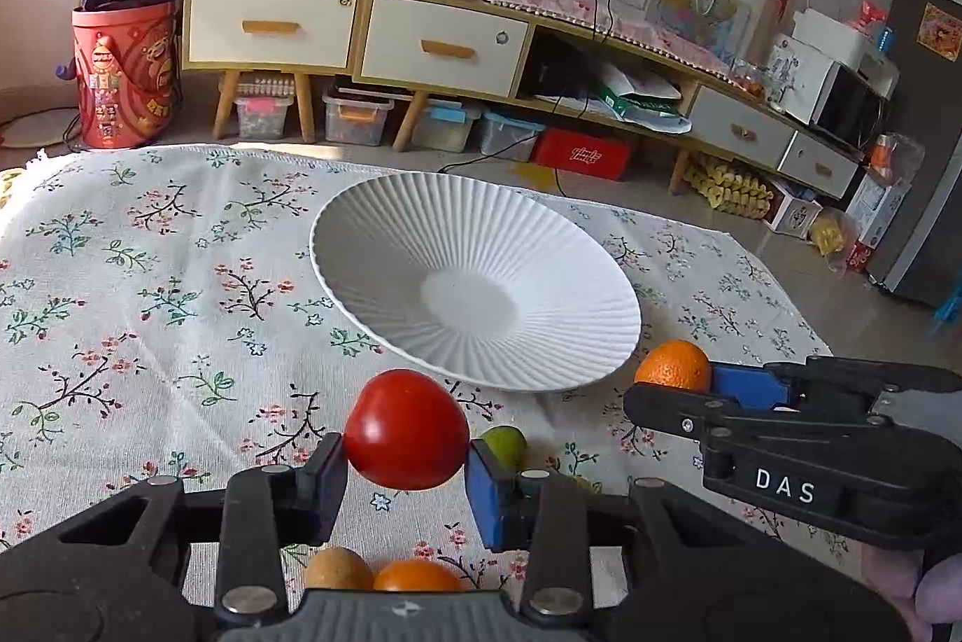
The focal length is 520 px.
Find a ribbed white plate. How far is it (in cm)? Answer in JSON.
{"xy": [560, 263], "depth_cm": 35.0}
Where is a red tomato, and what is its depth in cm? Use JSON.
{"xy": [405, 428], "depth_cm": 13.4}
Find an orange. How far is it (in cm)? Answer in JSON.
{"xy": [672, 366], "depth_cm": 18.7}
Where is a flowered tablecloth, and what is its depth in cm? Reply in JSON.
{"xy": [92, 339], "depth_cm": 24.8}
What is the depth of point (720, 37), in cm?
125.5
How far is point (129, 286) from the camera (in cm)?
28.1
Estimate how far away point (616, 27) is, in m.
1.053
